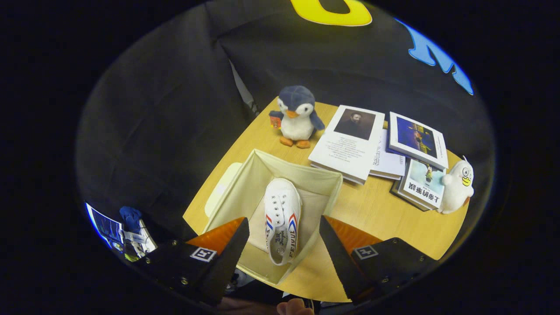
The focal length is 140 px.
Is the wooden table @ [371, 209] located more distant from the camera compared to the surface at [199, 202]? No.
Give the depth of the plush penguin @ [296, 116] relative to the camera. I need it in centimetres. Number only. 35.8
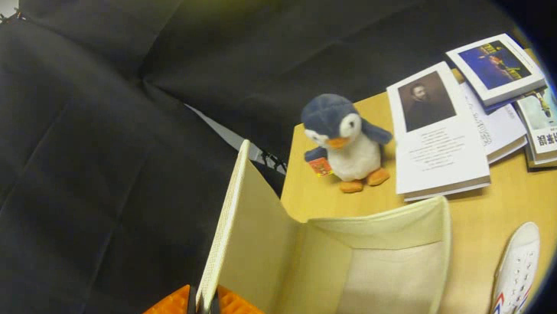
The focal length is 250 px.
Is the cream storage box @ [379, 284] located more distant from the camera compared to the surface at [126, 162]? No.
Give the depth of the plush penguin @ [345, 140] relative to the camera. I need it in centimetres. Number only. 41.6
